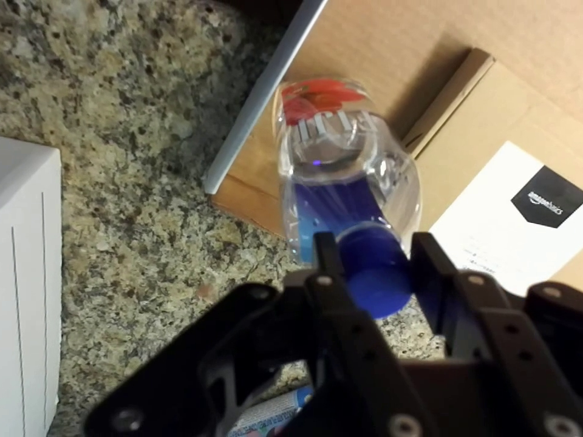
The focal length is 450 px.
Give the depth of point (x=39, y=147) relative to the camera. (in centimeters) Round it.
30cm, roughly.
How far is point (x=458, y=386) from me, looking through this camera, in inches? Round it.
Point (x=458, y=386) sits about 3in away.
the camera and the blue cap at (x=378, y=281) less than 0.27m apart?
Yes.
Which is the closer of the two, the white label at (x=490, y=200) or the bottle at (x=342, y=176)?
The bottle is closest.
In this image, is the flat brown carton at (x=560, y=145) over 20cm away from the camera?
Yes.
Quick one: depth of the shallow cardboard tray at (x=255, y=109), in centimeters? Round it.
Maybe 27cm.
